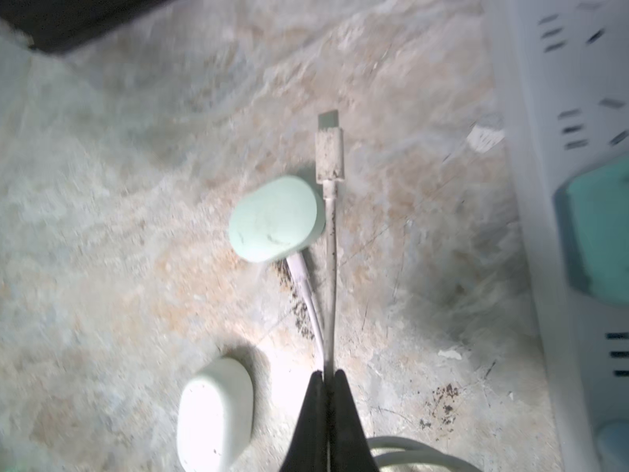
Would you say the spot at pixel (354, 207) sits under 9.6 centimetres away from the camera?
Options: Yes | No

No

Would you say the spot at pixel (381, 103) sits under 35 centimetres away from the camera?
Options: Yes | No

Yes

Would you say the spot at pixel (92, 172) sits under 40 centimetres away from the camera?
Options: No | Yes

Yes

Would you say the spot at pixel (204, 37) sits under 40 centimetres away from the camera?
Options: No | Yes

Yes

Would you say the spot at pixel (417, 293) sits under 40 centimetres away from the camera?
Options: Yes | No

Yes

Would you say the spot at pixel (304, 367) sits under 35 centimetres away from the camera?
Options: No | Yes

Yes

How much distance separates the camera from the spot at pixel (74, 166)?
Options: 25.9 centimetres | 56.9 centimetres | 125.1 centimetres | 11.8 centimetres

25.9 centimetres

Distance from the spot at pixel (354, 207) to the spot at pixel (417, 293)?
Options: 12.8 centimetres | 2.8 centimetres | 6.0 centimetres

6.0 centimetres

